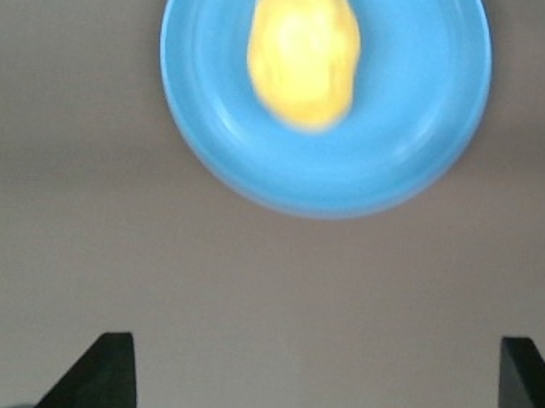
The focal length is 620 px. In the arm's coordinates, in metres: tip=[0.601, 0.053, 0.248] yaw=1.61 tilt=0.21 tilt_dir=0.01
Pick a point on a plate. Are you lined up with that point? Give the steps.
Plate: pixel (412, 120)
Going straight down, the gripper lands at: (344, 107)
Gap right in the picture ≈ 0.042 m
Gap up in the picture ≈ -0.019 m
Picture right, in the arm's axes = (cos(yaw), sin(yaw)) = (cos(1.61), sin(1.61)) = (-0.039, 0.999)
Picture up, in the arm's axes = (-sin(yaw), cos(yaw)) = (-0.999, -0.039)
Move = gap right × picture right + gap up × picture up = 0.042 × (-0.039, 0.999) + (-0.019) × (-0.999, -0.039) = (0.017, 0.043) m
Target = tip + move = (0.601, 0.053) + (0.017, 0.043) = (0.618, 0.096) m
Distance to move = √(0.017² + 0.043²) = 0.046 m
Lined up (within 0.02 m)? 0.046 ≥ 0.02, so no
